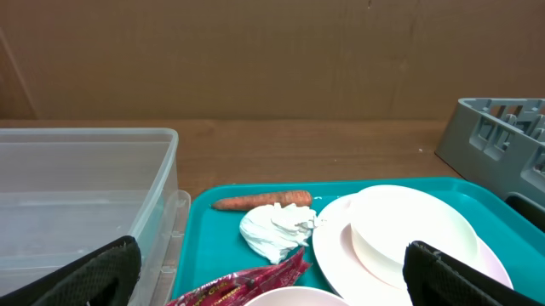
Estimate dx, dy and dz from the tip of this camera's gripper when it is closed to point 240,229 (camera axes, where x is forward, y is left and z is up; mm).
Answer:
(205, 35, -49)

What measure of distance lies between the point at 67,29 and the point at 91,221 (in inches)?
15.31

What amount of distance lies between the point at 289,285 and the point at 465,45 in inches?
24.05

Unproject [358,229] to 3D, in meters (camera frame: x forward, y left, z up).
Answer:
(0.263, -0.081, -0.071)

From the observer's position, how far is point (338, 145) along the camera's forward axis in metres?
0.52

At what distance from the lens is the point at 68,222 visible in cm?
32.7

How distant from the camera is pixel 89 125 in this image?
566mm

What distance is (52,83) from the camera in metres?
0.55

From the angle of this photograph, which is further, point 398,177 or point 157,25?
point 157,25

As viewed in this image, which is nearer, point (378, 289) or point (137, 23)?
point (378, 289)

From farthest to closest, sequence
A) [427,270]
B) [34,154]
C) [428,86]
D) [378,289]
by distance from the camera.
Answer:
[428,86]
[34,154]
[378,289]
[427,270]

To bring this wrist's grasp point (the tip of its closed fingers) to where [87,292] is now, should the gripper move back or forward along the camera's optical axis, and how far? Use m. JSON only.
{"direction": "back", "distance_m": 0.026}

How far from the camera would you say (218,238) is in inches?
12.35

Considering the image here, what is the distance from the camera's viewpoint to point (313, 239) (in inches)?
11.28

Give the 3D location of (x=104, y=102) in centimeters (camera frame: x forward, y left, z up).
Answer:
(57.6, 35.4, 10.9)

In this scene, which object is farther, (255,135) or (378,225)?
(255,135)

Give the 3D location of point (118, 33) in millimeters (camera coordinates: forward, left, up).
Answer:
(511, 288, 225)

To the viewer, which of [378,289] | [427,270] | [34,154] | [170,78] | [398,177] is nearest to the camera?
[427,270]

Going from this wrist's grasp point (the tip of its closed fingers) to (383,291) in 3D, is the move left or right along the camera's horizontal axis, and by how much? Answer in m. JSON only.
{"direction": "right", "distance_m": 0.103}

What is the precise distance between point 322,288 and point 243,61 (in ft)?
1.44

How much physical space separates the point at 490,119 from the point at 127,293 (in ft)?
1.61

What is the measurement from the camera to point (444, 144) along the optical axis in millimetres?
492

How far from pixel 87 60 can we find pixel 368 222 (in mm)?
580

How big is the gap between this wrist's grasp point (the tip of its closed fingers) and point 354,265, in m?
0.22

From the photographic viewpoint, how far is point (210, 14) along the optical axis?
50.4 centimetres

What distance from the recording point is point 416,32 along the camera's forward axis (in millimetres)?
549

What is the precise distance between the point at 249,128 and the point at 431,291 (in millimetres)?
508
